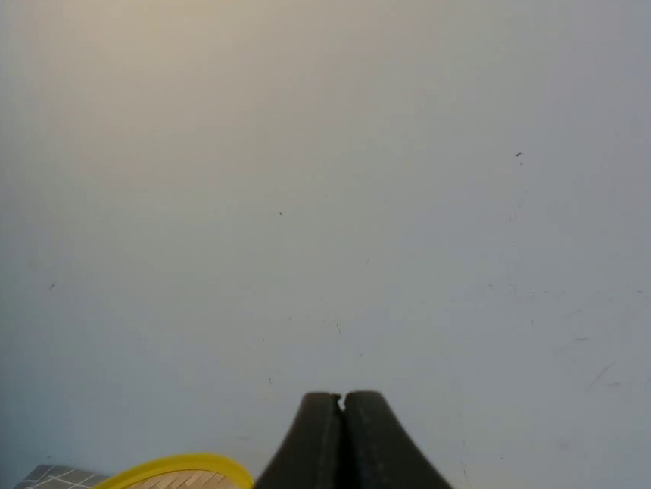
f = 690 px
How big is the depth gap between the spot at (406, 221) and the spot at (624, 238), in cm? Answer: 9.4
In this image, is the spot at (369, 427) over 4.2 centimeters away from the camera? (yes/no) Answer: yes
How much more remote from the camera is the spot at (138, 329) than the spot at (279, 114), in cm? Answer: 15.5
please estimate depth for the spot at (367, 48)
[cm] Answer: 64.5
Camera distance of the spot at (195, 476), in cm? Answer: 78.8
